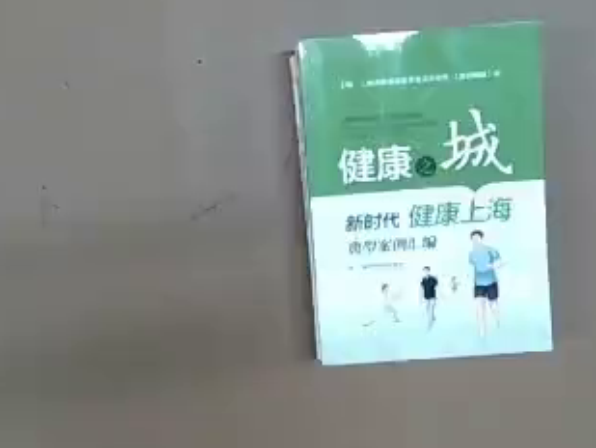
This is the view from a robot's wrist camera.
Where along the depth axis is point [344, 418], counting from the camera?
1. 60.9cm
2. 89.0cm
1
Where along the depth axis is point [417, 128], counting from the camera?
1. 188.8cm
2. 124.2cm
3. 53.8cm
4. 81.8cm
3
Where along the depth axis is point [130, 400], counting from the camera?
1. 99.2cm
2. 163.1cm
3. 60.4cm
3
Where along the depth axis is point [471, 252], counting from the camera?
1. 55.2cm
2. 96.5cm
1
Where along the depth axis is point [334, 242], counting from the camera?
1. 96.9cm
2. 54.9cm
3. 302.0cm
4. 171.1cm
2
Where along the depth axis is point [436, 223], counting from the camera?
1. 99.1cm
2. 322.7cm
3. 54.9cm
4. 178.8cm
3
